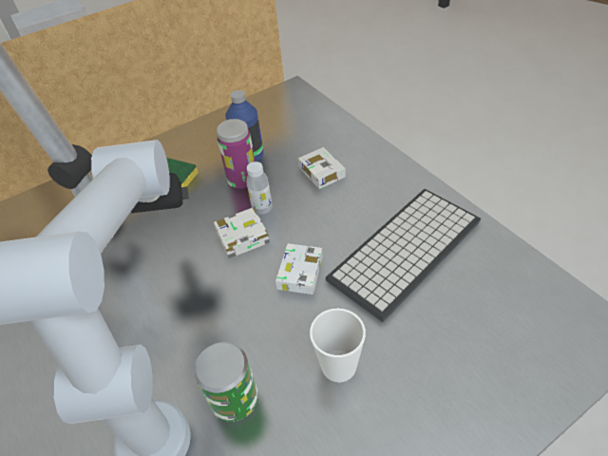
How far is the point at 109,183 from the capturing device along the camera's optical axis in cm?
58.2

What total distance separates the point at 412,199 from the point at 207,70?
2.219 feet

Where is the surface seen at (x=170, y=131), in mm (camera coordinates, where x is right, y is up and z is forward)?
(-333, 241, 1225)

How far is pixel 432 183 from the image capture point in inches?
40.71

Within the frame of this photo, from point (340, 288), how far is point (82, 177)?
0.522m

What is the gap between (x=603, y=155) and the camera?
6.683ft

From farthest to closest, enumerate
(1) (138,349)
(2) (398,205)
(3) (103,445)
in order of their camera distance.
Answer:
(2) (398,205), (3) (103,445), (1) (138,349)

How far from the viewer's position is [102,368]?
514mm

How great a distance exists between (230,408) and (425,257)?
42.5cm

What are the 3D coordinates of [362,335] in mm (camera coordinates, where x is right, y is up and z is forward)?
(83, -154, 700)

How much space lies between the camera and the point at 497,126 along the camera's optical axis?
2.213 metres

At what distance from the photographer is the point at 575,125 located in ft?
7.147

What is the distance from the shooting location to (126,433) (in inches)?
23.77

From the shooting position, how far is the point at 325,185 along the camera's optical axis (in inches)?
41.31

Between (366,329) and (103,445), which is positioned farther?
(366,329)

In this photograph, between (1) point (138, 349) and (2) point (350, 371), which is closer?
(1) point (138, 349)

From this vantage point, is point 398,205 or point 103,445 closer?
point 103,445

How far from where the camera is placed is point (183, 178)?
1065 mm

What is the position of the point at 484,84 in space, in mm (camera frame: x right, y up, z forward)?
(897, 717, 2448)

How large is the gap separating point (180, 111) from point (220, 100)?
0.405ft

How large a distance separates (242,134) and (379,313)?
43.7 centimetres

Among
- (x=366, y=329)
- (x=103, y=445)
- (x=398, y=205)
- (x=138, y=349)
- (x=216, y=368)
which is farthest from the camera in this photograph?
(x=398, y=205)

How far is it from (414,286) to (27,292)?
0.607m
